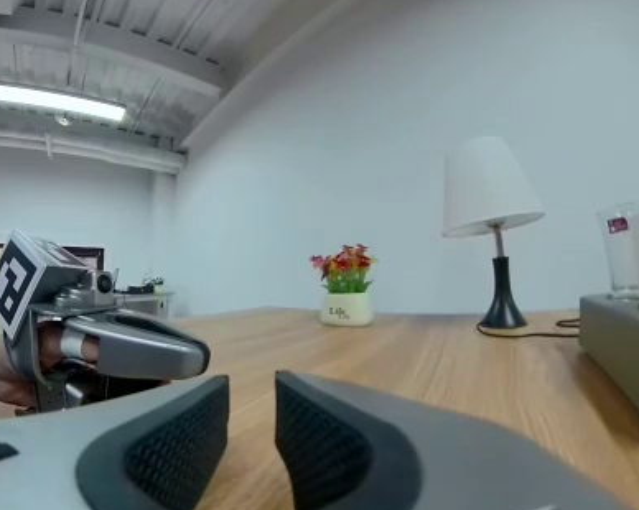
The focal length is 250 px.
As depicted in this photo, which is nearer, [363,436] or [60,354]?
[363,436]

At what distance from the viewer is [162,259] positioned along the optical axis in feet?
9.10

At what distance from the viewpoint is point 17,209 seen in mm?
1534

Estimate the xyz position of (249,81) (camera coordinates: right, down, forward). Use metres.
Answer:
(-0.549, -1.587, 1.910)

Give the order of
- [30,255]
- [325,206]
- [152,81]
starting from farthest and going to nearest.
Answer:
1. [152,81]
2. [325,206]
3. [30,255]

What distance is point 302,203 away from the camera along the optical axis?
164.6 cm

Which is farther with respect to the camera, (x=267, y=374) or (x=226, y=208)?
(x=226, y=208)

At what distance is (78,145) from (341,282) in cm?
321.2

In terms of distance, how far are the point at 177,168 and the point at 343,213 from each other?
256.8cm

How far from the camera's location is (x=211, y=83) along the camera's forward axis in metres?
1.89

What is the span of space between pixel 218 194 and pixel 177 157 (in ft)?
3.90

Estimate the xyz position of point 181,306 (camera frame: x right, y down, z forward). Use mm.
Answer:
(-1595, 637, 2584)

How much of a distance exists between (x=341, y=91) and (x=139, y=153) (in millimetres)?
2467

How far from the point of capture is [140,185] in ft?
9.38

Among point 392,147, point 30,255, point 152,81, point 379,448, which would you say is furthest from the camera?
point 152,81

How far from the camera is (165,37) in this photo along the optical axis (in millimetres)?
1454

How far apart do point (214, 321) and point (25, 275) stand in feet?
1.94

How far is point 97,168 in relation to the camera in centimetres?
236.7

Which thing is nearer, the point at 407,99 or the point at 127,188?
the point at 407,99

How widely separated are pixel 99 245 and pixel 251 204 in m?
2.33

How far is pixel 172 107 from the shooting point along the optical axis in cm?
239.1

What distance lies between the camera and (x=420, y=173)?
1231mm

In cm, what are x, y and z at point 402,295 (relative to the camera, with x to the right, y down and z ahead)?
(42.1, 20.0, 127.5)
